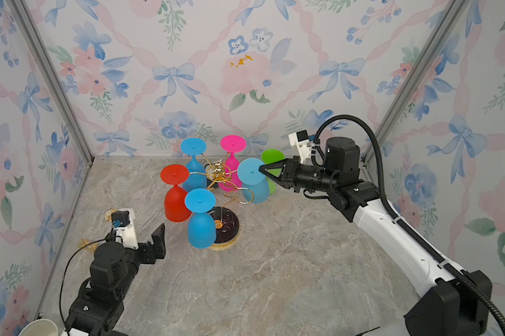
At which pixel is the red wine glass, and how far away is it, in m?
(174, 175), 0.773 m
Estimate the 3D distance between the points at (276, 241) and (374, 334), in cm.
41.2
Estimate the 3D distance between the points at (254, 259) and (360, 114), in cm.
68.7
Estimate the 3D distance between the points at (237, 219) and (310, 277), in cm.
29.8
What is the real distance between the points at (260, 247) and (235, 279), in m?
0.145
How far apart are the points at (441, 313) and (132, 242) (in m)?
0.558
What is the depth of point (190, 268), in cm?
93.0
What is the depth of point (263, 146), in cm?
123.4
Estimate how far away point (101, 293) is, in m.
0.564
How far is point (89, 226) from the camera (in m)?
1.030
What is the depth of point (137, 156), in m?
1.267
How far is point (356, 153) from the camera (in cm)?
59.2
